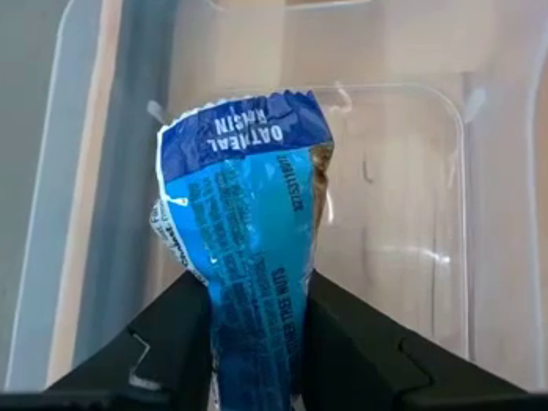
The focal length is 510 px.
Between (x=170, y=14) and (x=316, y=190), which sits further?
(x=170, y=14)

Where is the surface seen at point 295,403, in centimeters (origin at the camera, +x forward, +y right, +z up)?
(9.1, 0.4, -3.5)

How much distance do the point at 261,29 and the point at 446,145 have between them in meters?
0.10

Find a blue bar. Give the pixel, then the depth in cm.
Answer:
(250,248), 8.5 cm

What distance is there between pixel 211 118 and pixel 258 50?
150mm

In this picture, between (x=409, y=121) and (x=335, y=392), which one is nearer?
(x=335, y=392)

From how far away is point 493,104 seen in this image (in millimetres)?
208

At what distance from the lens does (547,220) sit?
0.646 ft

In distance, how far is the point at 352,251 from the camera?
0.20 metres

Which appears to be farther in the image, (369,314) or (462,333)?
(462,333)

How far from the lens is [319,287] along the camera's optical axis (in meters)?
0.09

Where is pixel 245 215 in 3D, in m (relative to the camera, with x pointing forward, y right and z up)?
(0.085, -0.005, -0.002)

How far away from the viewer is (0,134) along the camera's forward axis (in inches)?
48.40

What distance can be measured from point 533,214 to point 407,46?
3.22 inches

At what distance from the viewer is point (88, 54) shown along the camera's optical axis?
178mm

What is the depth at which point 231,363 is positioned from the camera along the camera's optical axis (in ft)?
0.29

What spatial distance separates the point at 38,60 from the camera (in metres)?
1.25

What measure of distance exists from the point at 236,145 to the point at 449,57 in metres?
0.16
